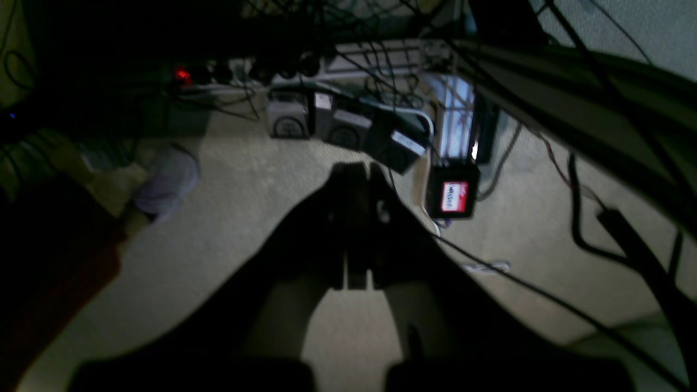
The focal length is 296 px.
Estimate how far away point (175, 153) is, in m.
0.56
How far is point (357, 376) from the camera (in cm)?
98.2
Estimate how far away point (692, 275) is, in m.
0.79
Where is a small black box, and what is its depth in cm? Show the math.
Location: (452, 196)
Opposite edges: (426, 191), (477, 191)
Size in the image = 477 - 426 = 51 px
Physical size ≈ 9.5 cm
Distance = focal length · physical size / size in the image = 296 · 9.5 / 51 = 55.1 cm
